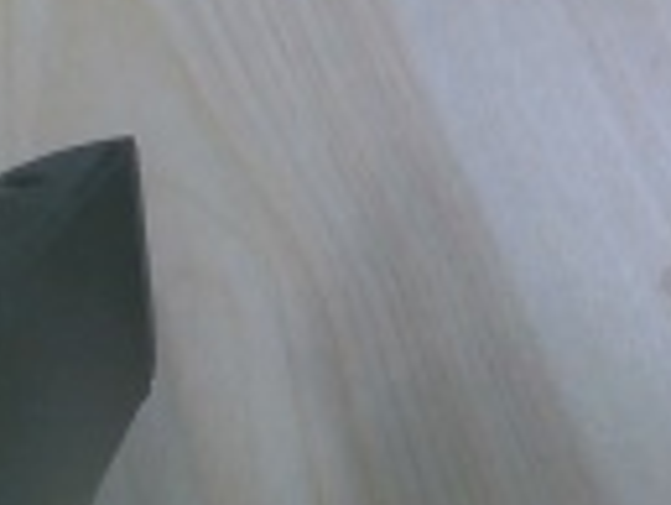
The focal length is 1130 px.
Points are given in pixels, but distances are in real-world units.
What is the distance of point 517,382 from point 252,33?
0.06 metres

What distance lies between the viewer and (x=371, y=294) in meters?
0.13

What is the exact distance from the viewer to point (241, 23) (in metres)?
0.15

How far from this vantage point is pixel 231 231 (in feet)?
0.45

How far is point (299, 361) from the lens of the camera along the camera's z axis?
12.8 centimetres

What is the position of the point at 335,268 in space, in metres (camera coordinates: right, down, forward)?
(0.000, 0.002, 0.131)

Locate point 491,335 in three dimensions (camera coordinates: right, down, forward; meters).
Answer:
(0.017, 0.009, 0.123)

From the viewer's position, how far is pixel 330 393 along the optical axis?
0.13 meters

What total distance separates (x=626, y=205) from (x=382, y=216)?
1.10 inches

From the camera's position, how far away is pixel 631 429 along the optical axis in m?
0.12

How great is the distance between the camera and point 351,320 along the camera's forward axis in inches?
5.04

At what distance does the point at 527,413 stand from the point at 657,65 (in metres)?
0.04

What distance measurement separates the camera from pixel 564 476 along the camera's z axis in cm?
11.6

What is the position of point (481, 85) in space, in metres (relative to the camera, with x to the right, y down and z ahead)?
(0.018, -0.020, 0.134)

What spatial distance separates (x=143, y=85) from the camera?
0.480ft
